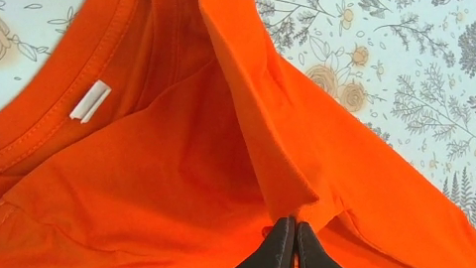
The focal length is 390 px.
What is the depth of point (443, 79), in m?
0.439
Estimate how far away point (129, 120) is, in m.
0.256
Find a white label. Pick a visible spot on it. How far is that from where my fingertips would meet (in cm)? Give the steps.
Where the fingertips would meet: pixel (293, 228), depth ≈ 14.9 cm
White label: pixel (90, 100), depth ≈ 24.3 cm
Forward = object depth − fingertip depth = 24.3 − 14.9 = 9.4 cm
Right of the fingertips ≈ -12.8 cm
Down from the fingertips ≈ -6.9 cm
Distance = √(forward² + right² + down²) = √(9.4² + (-12.8)² + (-6.9)²) = 17.3 cm
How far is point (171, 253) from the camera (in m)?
0.290
